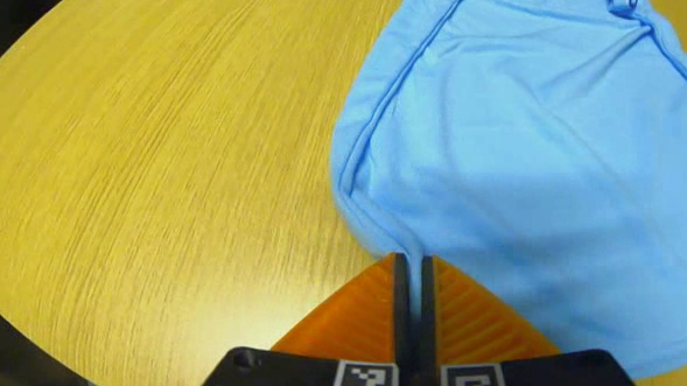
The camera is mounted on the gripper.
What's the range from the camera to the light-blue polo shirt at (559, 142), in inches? 7.4 inches.
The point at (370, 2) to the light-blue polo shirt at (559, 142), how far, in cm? 20.2 centimeters.
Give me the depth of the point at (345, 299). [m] 0.123 meters.
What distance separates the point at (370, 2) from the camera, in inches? 10.7 inches.
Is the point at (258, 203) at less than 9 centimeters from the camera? No.
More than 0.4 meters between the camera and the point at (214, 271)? No.
